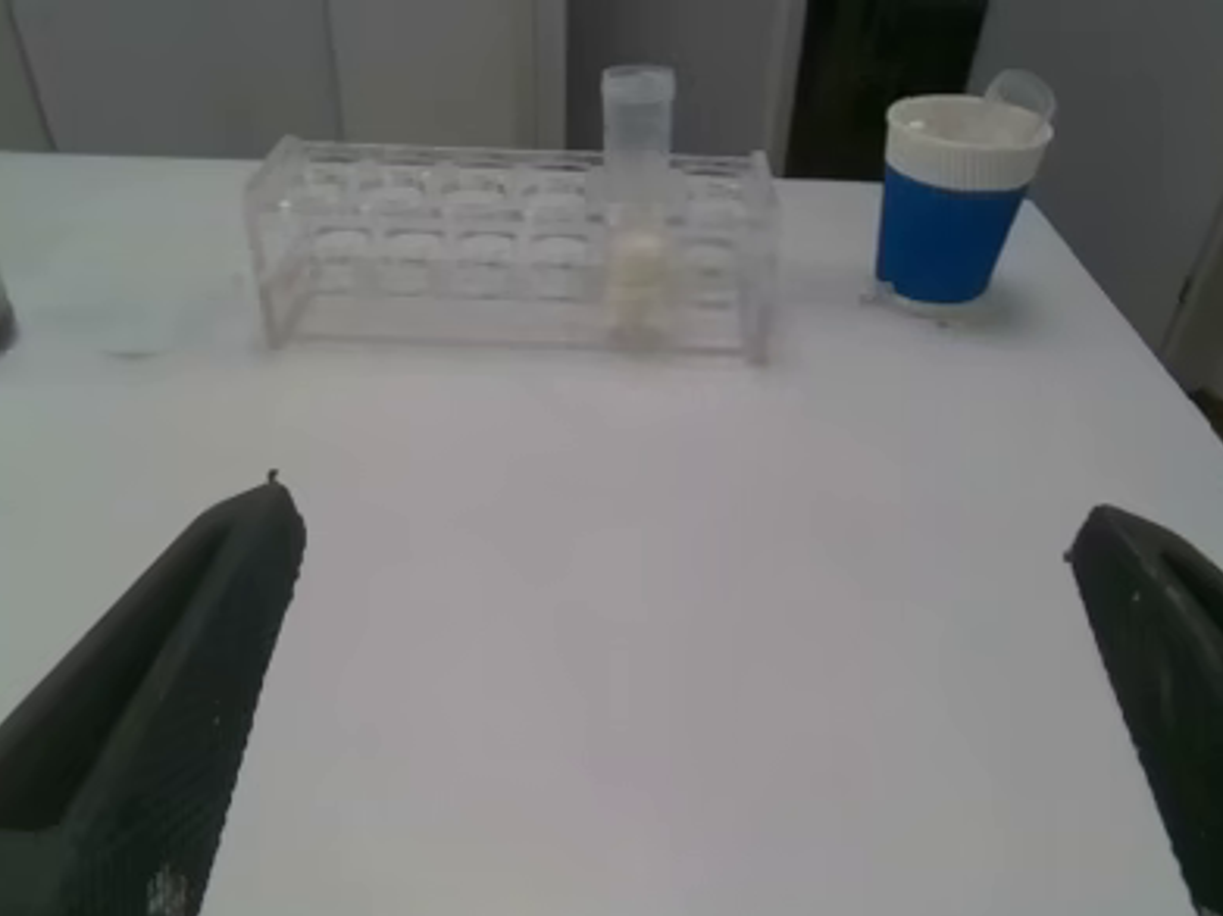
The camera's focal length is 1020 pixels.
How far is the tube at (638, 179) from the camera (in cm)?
44.6
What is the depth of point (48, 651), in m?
0.331
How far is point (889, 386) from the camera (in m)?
0.470
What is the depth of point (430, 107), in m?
1.211
